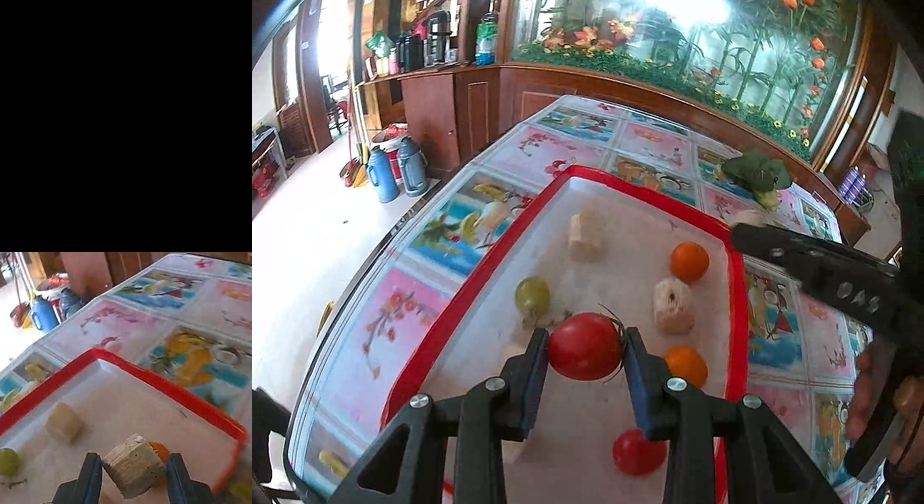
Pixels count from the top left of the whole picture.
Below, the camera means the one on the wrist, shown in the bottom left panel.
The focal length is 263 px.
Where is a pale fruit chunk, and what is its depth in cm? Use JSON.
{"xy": [135, 471], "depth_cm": 11.0}
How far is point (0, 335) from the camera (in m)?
2.060
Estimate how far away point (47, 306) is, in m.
1.572
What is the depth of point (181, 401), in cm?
23.4
